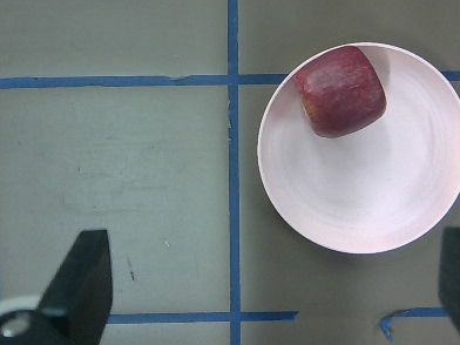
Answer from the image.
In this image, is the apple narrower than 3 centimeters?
Nope

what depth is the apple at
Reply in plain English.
The photo places the apple at a depth of 45.1 centimeters.

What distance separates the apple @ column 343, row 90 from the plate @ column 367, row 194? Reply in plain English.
The segment joining the apple and the plate has a length of 13.3 centimeters.

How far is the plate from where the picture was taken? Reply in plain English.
Measured from the camera, the plate is 53.3 centimeters away.

